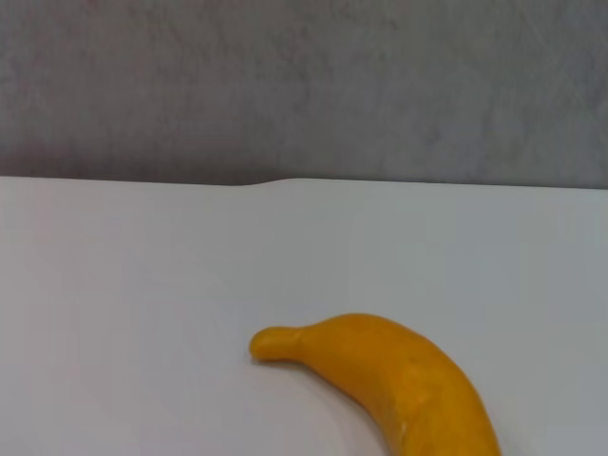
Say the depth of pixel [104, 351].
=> Somewhere near 281 mm.
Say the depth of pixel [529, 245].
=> Somewhere near 398 mm.
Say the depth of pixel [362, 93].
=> Somewhere near 476 mm.
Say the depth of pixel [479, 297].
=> Somewhere near 336 mm.
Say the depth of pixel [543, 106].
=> Somewhere near 473 mm.
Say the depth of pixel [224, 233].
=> Somewhere near 399 mm.
